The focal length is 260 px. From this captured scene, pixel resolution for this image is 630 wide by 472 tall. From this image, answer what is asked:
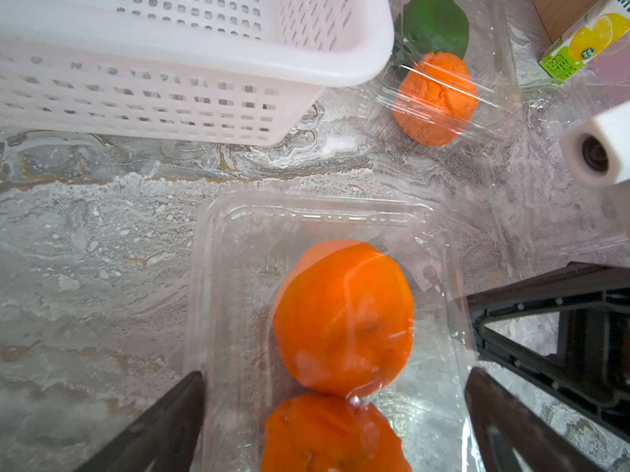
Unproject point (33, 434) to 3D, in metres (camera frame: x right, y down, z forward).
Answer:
(-0.128, 0.085, 0.134)

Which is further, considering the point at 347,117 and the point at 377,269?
the point at 347,117

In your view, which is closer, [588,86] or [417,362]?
[417,362]

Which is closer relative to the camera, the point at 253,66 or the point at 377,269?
the point at 253,66

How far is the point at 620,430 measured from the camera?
3.89 inches

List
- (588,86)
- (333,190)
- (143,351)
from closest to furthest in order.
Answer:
(143,351) → (333,190) → (588,86)

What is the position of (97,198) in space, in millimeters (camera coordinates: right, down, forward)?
(-128, -21, 169)

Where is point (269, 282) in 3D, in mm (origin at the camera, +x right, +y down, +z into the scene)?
(-29, 29, 178)

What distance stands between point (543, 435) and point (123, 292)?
189 mm

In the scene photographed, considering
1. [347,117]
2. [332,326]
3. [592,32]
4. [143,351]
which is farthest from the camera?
[592,32]

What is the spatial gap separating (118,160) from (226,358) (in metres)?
0.134

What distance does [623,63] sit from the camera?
40.5 cm

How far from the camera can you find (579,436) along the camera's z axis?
0.199 meters

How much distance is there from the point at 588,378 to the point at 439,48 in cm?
23.7

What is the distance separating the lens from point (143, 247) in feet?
0.549

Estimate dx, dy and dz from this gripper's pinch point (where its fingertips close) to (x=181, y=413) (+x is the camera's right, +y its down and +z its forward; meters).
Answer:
(-0.049, 0.002, -0.011)

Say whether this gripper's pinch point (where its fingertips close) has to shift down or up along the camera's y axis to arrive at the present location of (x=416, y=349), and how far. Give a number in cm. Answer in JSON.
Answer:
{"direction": "down", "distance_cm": 2.9}

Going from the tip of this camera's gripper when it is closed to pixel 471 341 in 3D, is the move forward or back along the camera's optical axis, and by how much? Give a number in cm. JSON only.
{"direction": "forward", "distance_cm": 3.6}

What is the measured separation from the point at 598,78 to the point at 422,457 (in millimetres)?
589

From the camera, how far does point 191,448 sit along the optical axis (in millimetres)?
90

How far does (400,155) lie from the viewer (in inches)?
9.36

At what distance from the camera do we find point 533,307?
121mm

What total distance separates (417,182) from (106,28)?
216mm

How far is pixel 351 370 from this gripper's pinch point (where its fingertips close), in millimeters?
26

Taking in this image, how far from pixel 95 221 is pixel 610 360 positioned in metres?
0.268

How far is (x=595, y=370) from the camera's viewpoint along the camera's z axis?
10.8 centimetres

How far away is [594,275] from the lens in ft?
0.379
